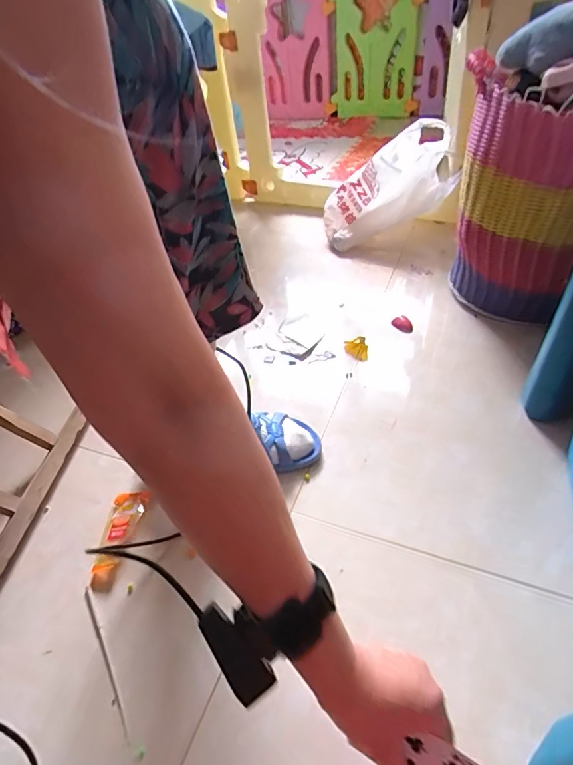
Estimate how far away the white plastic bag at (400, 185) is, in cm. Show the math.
Opposite edges: (326, 238), (450, 141)
True size ≈ 37.4 cm
Apparent size = √((450 - 326)² + (238 - 141)²) = 157 px
Focal length ≈ 430 px
Distance from the camera = focal length × true size / apparent size = 430 × 37.4 / 157 = 102.4 cm
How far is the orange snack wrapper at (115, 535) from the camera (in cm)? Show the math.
Opposite edges: (138, 491), (94, 593)
True size ≈ 14.2 cm
Apparent size = √((138 - 94)² + (593 - 491)²) = 111 px
Distance from the camera = focal length × true size / apparent size = 430 × 14.2 / 111 = 55.0 cm
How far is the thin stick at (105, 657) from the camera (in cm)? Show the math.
Opposite edges: (86, 587), (129, 743)
True size ≈ 17.3 cm
Apparent size = √((129 - 86)² + (743 - 587)²) = 162 px
Distance from the camera = focal length × true size / apparent size = 430 × 17.3 / 162 = 45.9 cm
